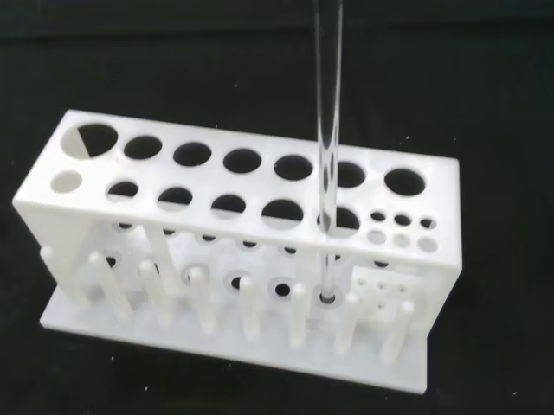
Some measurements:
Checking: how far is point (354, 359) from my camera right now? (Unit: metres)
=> 0.307m or so.
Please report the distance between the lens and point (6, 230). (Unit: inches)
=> Roughly 14.5in.
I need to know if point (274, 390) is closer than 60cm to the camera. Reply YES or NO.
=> YES.
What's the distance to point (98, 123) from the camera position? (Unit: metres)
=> Its depth is about 0.310m.
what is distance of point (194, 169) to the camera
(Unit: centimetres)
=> Approximately 28.6cm.
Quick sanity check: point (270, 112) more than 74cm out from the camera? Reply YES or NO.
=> NO.
